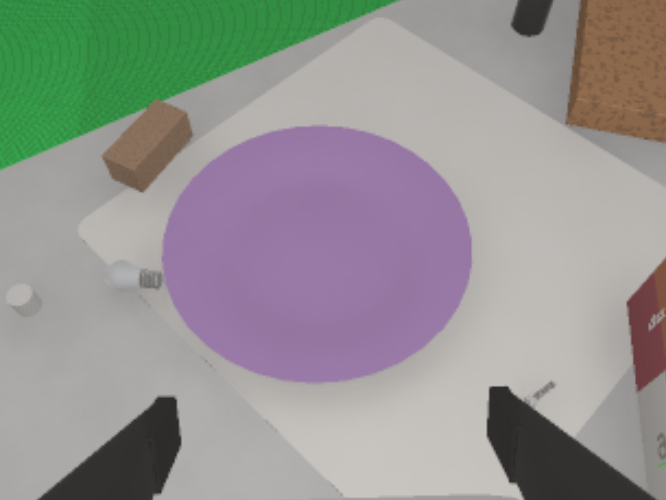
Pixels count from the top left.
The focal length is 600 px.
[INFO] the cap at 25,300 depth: 38.0 cm.
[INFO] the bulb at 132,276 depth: 38.7 cm.
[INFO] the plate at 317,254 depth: 41.2 cm.
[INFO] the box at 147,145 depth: 43.8 cm.
